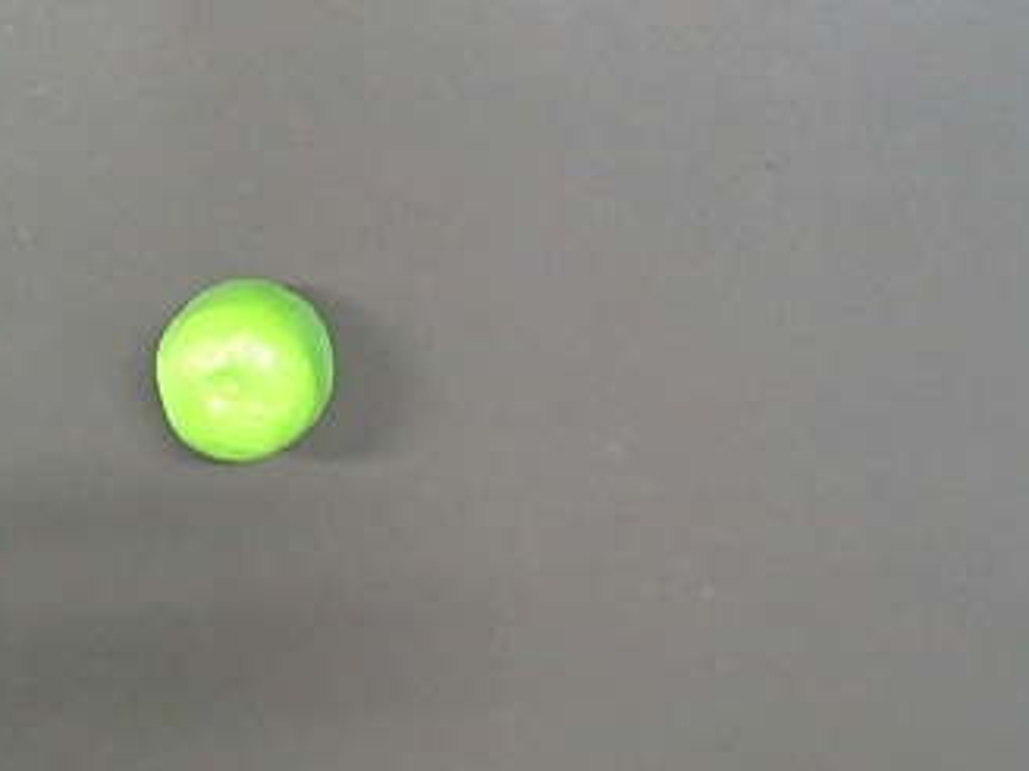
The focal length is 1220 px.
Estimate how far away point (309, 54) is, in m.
0.532
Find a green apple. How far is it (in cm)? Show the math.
Pixel: (243, 371)
Edge pixels: (244, 280), (244, 462)
Size in the image = 462 - 280 = 182 px
Actual size ≈ 7.7 cm
Distance from the camera = focal length * actual size / size in the image = 1220 * 7.7 / 182 = 51.6 cm
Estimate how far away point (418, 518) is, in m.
0.586
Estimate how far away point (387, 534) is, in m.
0.588
